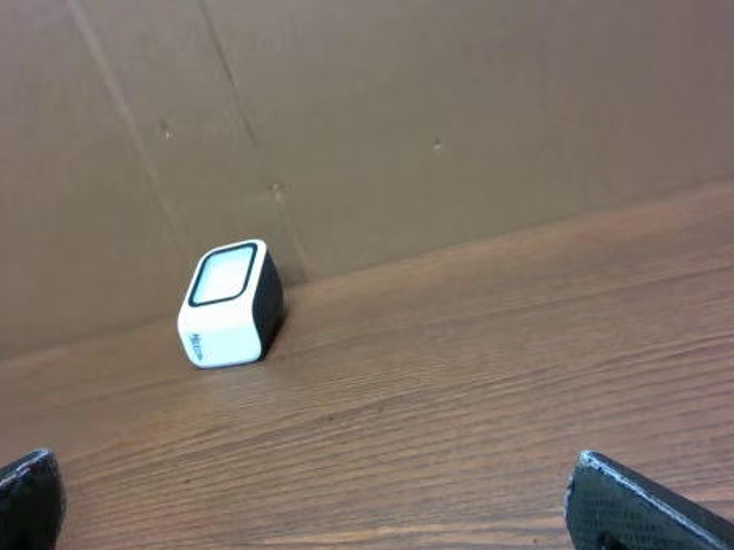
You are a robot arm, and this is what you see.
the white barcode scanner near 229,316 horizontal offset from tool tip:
84 mm to the left
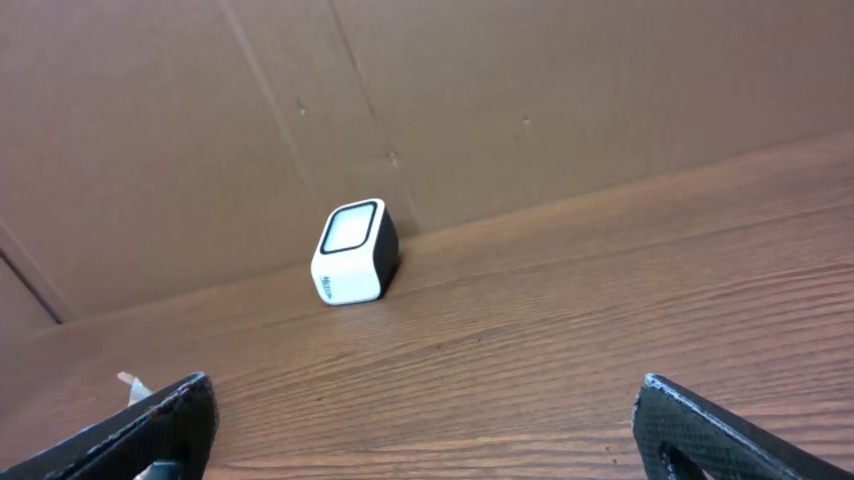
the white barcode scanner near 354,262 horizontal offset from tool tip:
84 mm to the left
